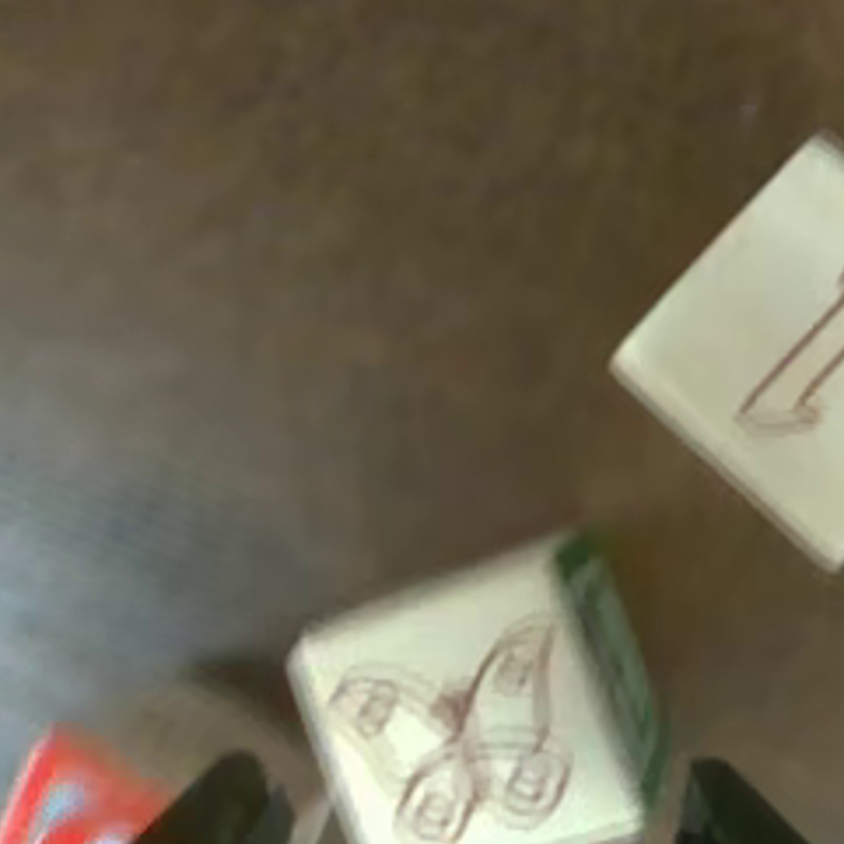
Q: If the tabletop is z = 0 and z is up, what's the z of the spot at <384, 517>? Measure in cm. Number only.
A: 0.0
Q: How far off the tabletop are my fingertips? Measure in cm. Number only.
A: 5.4
